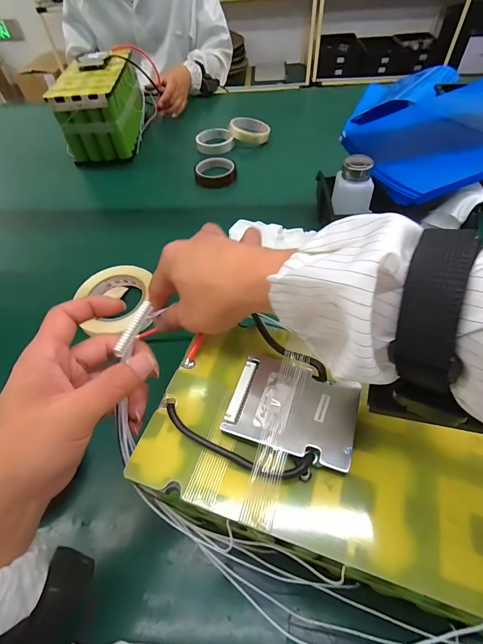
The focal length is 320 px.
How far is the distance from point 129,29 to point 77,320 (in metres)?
1.169

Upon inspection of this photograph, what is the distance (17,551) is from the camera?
19.2 centimetres

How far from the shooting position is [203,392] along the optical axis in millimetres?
237

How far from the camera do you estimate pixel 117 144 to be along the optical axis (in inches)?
28.61

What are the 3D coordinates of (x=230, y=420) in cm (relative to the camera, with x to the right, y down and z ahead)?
(-0.7, 6.4, 20.9)

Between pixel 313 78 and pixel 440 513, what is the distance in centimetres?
281.7

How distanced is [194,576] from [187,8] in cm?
130.3

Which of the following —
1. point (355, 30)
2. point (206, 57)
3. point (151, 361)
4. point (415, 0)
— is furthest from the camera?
point (355, 30)

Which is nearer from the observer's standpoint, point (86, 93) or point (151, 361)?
point (151, 361)

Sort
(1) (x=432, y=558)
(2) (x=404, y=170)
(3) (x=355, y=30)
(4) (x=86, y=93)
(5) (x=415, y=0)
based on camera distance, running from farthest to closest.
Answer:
(3) (x=355, y=30), (5) (x=415, y=0), (4) (x=86, y=93), (2) (x=404, y=170), (1) (x=432, y=558)

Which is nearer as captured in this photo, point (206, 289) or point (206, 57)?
point (206, 289)

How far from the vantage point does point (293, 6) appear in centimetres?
201.1

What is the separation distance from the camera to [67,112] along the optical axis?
0.675 metres

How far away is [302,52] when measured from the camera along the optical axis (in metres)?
2.210

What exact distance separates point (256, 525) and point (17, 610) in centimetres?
14.9

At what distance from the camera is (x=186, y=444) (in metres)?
0.212

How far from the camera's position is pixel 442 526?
17.7cm

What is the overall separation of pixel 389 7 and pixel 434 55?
16.21 inches

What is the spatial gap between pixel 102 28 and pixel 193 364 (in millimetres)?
1215

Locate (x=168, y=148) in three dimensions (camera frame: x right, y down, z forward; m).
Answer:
(-0.202, -0.478, 0.886)

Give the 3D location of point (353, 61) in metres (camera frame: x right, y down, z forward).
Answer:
(0.756, -1.763, 2.179)

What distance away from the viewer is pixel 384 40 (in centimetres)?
201.0

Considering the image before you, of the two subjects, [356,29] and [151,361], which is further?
[356,29]
